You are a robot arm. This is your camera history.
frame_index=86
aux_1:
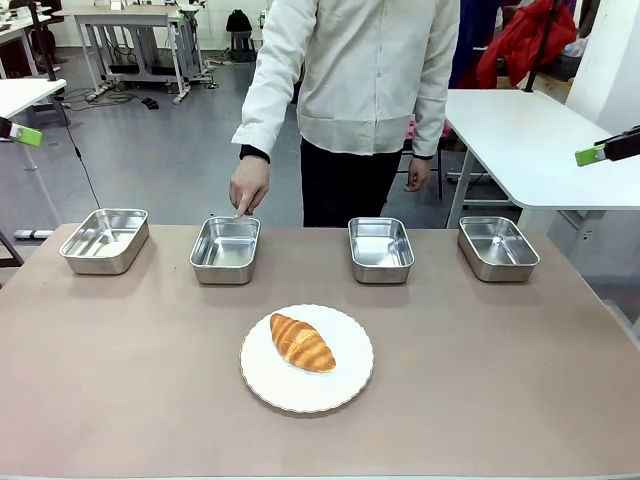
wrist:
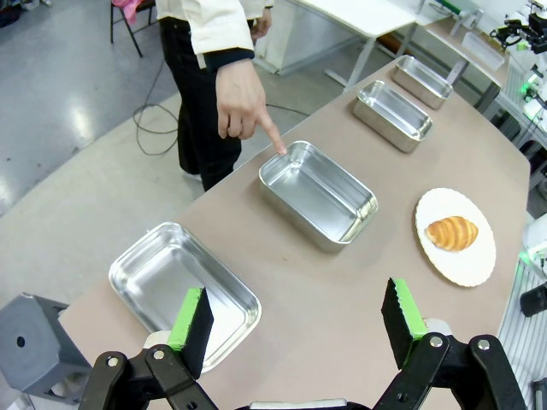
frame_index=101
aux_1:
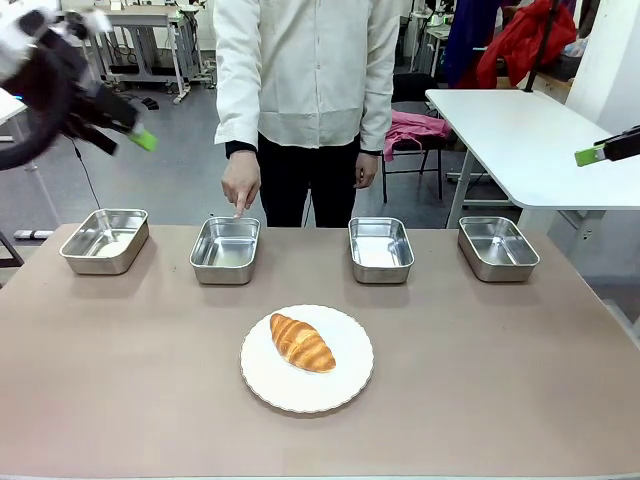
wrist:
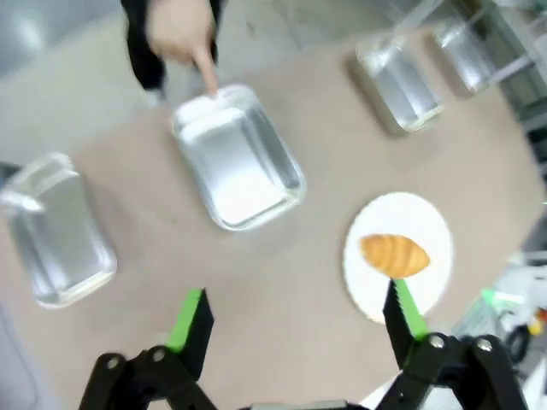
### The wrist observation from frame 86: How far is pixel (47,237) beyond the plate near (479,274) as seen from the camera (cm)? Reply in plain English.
Approximately 75.4 cm.

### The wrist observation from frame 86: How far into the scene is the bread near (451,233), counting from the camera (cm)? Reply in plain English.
Its depth is about 52.2 cm.

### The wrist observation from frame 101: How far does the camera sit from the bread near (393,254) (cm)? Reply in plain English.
Around 45.2 cm.

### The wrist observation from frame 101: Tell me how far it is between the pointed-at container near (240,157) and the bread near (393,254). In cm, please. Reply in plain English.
About 27.8 cm.

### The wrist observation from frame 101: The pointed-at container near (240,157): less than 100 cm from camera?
yes

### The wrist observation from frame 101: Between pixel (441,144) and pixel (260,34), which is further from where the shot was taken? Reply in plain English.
The more distant is pixel (260,34).

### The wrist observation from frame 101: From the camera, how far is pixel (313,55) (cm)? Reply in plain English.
52.0 cm from the camera.

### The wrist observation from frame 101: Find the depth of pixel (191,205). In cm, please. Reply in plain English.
About 43.4 cm.

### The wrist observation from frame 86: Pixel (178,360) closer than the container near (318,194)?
yes

